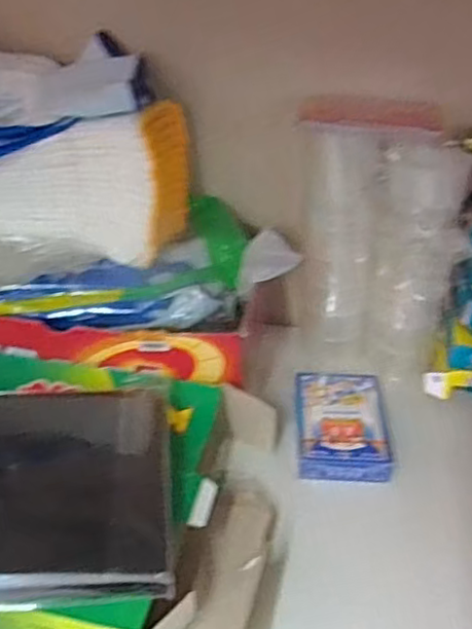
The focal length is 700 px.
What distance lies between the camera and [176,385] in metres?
0.47

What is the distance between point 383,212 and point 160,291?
0.17m

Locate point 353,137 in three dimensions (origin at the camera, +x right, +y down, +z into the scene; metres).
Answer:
(0.076, -0.116, 0.471)

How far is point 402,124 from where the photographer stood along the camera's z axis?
460 millimetres

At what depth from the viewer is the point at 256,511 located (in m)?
0.44

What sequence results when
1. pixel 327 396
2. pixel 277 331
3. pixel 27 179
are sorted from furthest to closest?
pixel 277 331
pixel 327 396
pixel 27 179

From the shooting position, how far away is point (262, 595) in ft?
1.31

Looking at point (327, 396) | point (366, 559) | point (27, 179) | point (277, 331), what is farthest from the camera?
point (277, 331)

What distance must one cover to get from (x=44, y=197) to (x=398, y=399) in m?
0.29

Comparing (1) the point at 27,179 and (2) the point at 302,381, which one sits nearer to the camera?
(1) the point at 27,179

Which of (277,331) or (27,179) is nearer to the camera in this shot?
(27,179)

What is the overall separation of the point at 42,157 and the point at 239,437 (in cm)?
23.5

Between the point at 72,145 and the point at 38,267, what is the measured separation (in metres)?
0.08

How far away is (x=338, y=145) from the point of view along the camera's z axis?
477 millimetres

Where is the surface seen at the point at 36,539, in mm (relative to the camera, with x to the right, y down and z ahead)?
(-153, 172, 519)

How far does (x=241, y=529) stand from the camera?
0.43 m

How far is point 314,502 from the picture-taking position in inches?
17.92

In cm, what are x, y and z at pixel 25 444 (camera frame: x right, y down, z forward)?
(-16.3, 10.0, 52.7)

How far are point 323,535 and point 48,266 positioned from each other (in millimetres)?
250

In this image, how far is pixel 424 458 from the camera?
18.93 inches

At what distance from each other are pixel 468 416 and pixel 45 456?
32.2 cm

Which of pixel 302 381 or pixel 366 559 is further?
pixel 302 381

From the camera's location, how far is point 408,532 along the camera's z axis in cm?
43.3
